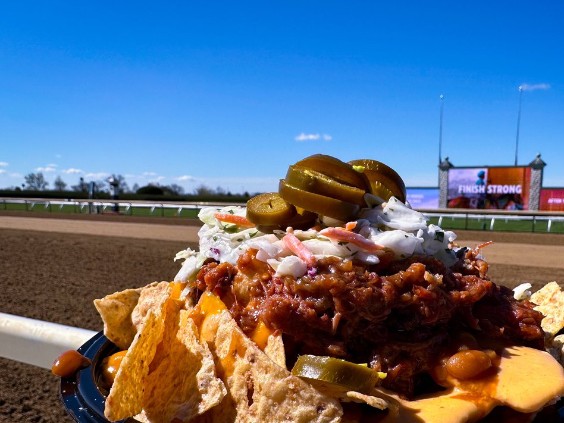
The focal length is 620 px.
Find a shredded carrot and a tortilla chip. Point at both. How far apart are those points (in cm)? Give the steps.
Shredded carrot: at (350, 238), depth ≈ 23.3 cm
Tortilla chip: at (261, 398), depth ≈ 19.7 cm
Difference across the image ≈ 5.8 cm
Depth difference = 23.3 - 19.7 = 3.6 cm
Straight-line distance = √(difference across the image² + depth difference²) = √(5.8² + 3.6²) = 6.8 cm
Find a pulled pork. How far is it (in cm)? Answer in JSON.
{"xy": [375, 309], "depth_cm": 21.6}
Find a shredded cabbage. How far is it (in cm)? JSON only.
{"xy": [272, 248], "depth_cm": 23.5}
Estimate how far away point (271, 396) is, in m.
0.20
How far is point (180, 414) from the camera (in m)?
0.21
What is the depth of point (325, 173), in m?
0.25
